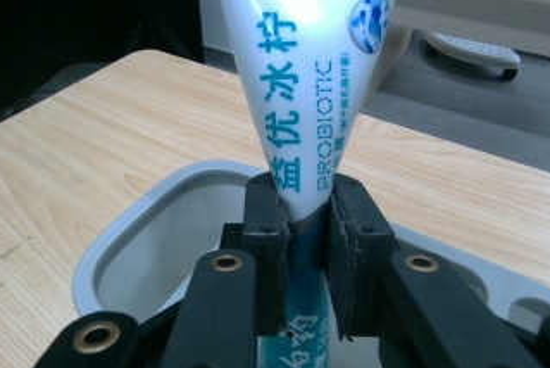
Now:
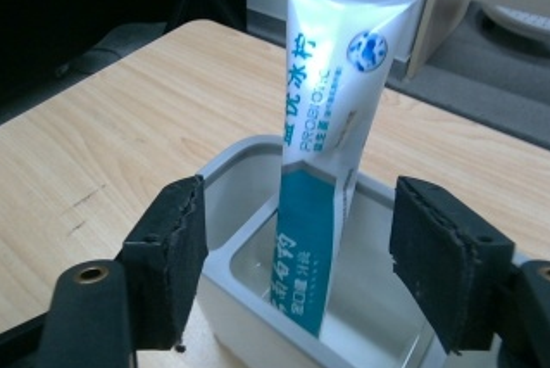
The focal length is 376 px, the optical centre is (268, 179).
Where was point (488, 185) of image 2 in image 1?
[465, 203]
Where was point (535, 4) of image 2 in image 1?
[472, 30]
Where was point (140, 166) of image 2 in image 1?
[75, 210]
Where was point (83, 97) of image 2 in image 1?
[10, 136]
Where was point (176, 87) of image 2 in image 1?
[119, 119]
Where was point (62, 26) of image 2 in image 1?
[4, 69]
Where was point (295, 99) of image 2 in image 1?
moved
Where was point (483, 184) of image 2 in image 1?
[459, 201]
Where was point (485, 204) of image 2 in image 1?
[465, 224]
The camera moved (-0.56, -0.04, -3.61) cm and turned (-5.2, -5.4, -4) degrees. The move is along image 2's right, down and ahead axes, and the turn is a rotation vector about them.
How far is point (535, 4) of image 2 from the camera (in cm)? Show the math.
Same point in image 1: (472, 30)
Lens distortion: small
With the camera's turn undone = (472, 30) rotated by (5.2, 5.4, 4) degrees = (543, -4)
Disparity in x = 543 − 535 = 8 px, too small to triangulate
Estimated depth ≈ 103.1 cm
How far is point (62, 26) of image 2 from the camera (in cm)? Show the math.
Same point in image 1: (4, 69)
Lens distortion: small
With the camera's turn undone = (4, 69) rotated by (5.2, 5.4, 4) degrees = (55, 22)
Disparity in x = 55 − 62 = -7 px, too small to triangulate
Estimated depth ≈ 130.2 cm
